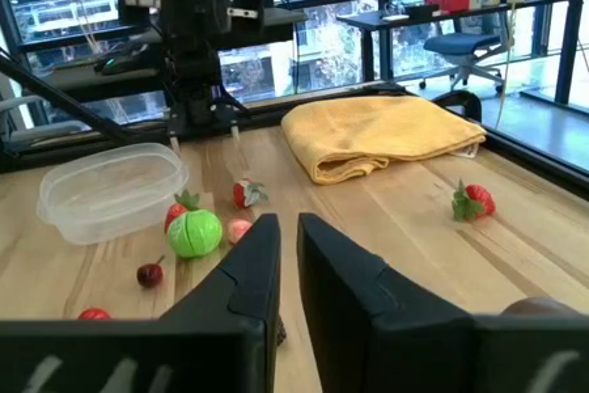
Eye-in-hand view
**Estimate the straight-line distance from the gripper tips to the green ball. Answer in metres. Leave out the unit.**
0.303

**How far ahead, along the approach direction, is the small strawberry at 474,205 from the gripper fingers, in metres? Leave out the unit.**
0.268

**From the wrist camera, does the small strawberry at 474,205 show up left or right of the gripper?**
right

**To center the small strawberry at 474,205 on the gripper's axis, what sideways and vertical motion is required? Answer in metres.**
0.203 to the right / 0.127 down

